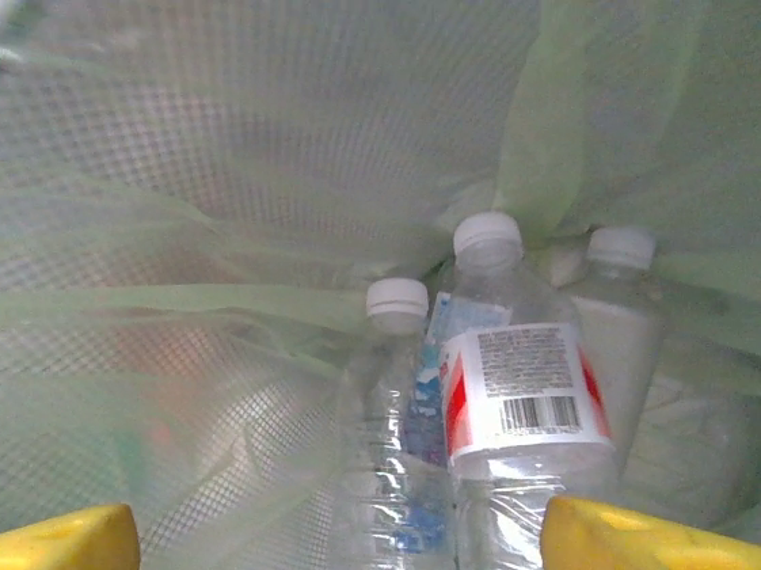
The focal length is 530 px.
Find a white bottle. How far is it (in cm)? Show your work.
Location: (527, 424)
Endpoints: (446, 439), (605, 423)
Size in the image = sqrt((605 - 446)**2 + (439 - 423)**2) = 160 px
Actual size ~ 5.9 cm
Depth = focal length * actual size / size in the image = 530 * 5.9 / 160 = 19.5 cm
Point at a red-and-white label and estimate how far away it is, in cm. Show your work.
Location: (520, 386)
Endpoints: (443, 398), (594, 381)
Size in the image = sqrt((594 - 443)**2 + (398 - 381)**2) = 152 px
Actual size ~ 5.8 cm
Depth = focal length * actual size / size in the image = 530 * 5.8 / 152 = 20.2 cm
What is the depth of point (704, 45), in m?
0.103
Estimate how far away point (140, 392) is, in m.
0.165
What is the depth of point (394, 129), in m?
0.139
